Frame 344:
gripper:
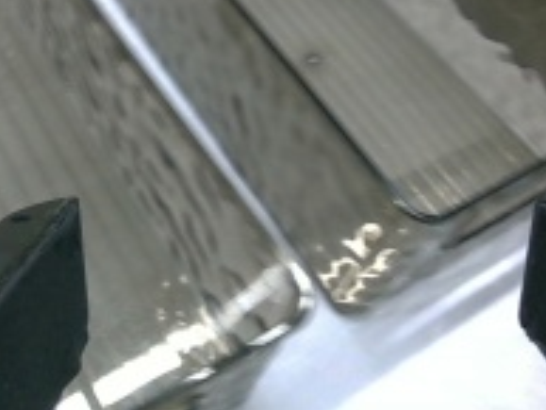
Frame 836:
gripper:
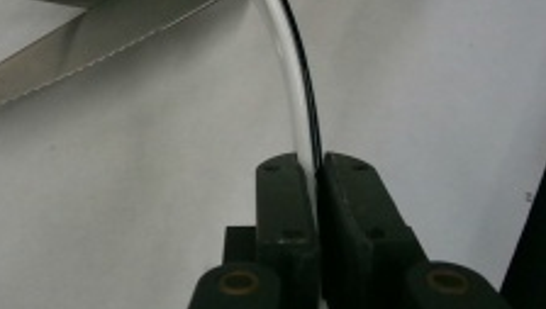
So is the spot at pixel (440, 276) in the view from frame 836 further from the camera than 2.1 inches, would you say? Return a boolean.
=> True
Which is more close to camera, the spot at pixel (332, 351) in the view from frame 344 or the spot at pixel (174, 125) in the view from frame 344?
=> spot at pixel (174, 125) in the view from frame 344
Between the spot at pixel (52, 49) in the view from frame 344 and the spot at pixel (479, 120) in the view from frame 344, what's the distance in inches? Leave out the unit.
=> 8.6
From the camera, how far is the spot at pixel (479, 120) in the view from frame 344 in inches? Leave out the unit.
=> 12.9
